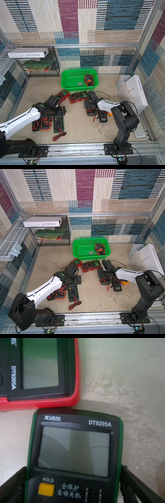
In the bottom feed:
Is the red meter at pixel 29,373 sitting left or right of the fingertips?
left

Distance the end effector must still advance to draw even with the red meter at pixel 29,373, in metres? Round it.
0.03 metres

